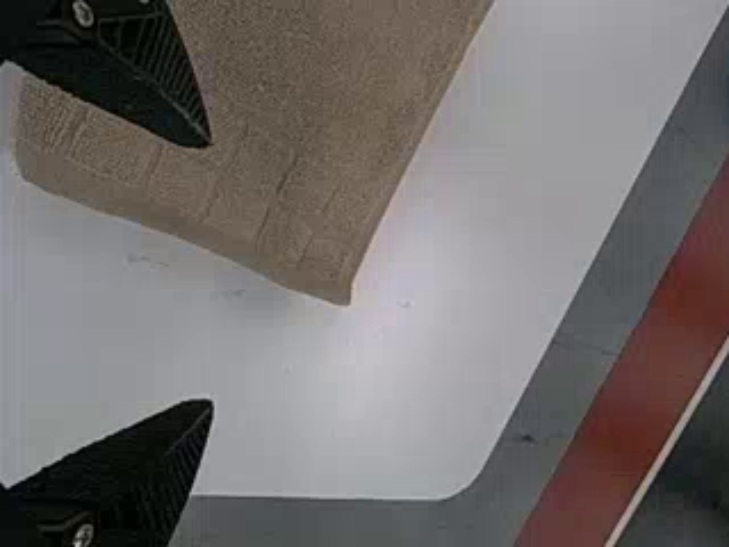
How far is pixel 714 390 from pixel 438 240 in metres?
2.954

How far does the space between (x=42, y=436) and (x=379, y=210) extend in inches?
8.41

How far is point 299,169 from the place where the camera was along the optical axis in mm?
267

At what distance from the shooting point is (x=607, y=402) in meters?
2.068

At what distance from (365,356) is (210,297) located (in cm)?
11.3

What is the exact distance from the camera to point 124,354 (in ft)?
0.886

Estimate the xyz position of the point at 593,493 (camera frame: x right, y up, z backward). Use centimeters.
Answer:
(112.4, -108.1, -232.9)

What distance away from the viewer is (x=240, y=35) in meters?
0.234

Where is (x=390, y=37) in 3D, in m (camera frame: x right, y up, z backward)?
(0.014, 0.127, -0.264)

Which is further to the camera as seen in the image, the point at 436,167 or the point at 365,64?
the point at 436,167

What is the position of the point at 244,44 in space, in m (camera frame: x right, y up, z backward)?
(-0.056, 0.107, -0.236)

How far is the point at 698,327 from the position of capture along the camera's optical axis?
2196mm

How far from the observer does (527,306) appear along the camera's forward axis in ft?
1.278

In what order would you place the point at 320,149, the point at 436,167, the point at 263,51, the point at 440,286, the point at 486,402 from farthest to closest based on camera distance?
the point at 486,402 > the point at 440,286 > the point at 436,167 > the point at 320,149 > the point at 263,51

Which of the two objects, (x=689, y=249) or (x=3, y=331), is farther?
(x=689, y=249)

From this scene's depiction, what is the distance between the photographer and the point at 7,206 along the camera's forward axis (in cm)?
22.6

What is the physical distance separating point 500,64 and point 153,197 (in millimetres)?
214

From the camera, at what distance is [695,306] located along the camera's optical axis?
2.117m

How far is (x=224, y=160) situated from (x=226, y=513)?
140.4 centimetres

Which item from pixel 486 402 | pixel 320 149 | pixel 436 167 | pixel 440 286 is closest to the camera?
pixel 320 149

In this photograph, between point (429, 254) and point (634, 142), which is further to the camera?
point (634, 142)

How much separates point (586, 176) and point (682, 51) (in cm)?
12.6

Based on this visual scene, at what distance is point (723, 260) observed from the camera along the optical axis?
2084 mm
